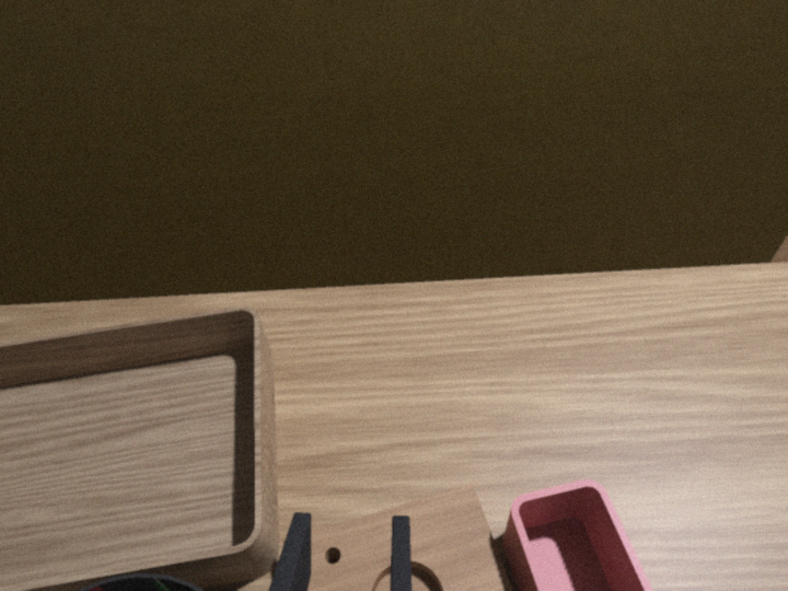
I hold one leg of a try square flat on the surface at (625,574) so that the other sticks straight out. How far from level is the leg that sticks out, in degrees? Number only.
0
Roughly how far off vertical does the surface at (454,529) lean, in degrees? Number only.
90
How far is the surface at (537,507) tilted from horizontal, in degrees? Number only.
90
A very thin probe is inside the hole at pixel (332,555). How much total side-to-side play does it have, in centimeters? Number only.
1
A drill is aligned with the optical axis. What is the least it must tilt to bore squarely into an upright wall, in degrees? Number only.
50
